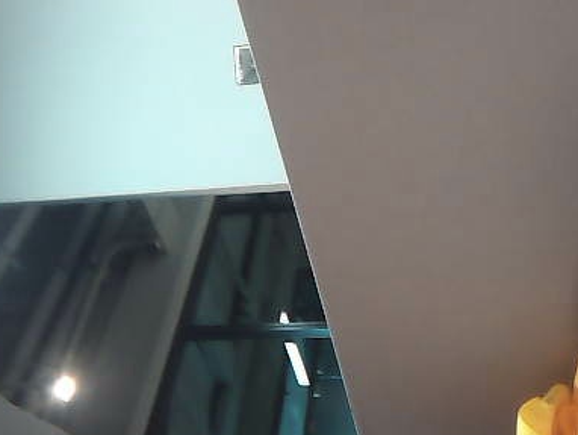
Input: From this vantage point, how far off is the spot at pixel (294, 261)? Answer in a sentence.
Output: Its depth is about 5.50 meters.
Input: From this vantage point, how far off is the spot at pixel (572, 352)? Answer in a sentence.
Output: Its depth is about 0.79 meters.
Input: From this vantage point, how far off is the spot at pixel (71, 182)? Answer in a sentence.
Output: Its depth is about 2.48 meters.
